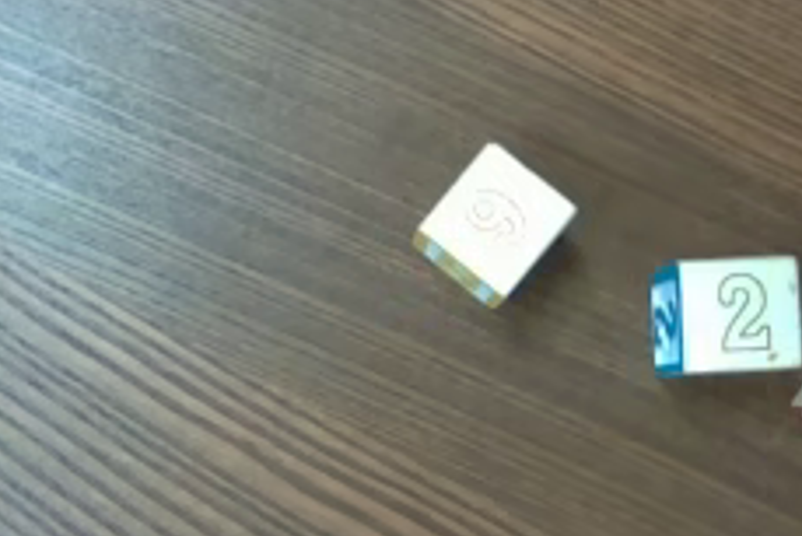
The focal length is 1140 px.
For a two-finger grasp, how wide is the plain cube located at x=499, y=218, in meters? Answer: 0.028 meters
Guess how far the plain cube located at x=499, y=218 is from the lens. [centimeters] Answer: 29.6 centimeters
